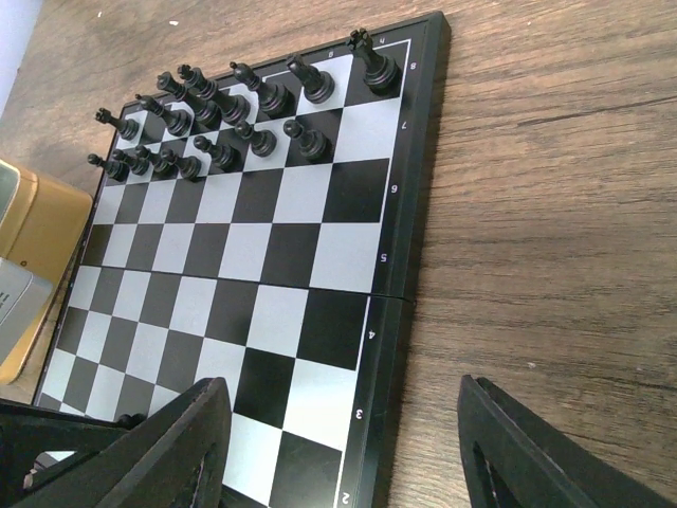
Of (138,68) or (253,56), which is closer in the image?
(253,56)

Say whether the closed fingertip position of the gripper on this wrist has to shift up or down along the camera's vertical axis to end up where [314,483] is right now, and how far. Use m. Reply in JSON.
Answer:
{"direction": "down", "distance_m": 0.059}

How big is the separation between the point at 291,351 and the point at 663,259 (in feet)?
0.487

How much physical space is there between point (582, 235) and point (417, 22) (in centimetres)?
12.9

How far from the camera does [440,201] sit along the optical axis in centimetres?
18.9

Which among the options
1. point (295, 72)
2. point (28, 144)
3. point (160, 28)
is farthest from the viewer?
point (28, 144)

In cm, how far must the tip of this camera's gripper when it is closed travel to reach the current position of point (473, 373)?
8.6

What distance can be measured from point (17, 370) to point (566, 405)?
41.3 centimetres

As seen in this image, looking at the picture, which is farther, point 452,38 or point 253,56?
point 253,56

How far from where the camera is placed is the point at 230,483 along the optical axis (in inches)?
7.43

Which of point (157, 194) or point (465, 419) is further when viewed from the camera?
point (157, 194)

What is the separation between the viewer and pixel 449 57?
20.7 cm

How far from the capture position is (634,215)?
0.483 feet

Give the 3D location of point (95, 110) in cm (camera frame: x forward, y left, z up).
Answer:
(41.8, 24.6, 14.7)

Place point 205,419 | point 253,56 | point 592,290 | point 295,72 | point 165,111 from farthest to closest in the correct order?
point 253,56 → point 165,111 → point 295,72 → point 592,290 → point 205,419

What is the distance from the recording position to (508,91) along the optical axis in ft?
0.610

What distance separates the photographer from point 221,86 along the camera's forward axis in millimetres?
279

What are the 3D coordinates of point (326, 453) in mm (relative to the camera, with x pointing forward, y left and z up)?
(168, 4, -82)

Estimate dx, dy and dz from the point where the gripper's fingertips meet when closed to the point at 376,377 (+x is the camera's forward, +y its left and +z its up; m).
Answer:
(0.071, -0.014, -0.015)

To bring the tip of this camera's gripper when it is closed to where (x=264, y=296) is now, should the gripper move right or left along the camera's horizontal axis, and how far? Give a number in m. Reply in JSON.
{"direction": "left", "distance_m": 0.038}

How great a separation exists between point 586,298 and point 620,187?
1.72 inches

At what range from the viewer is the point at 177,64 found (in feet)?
1.161

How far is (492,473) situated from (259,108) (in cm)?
22.8

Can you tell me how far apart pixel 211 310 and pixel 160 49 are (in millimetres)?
285

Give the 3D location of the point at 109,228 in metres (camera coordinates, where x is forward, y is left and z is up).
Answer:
(0.308, 0.170, 0.019)

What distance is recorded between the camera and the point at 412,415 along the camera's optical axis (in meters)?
0.171

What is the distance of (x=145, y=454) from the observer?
6.0cm
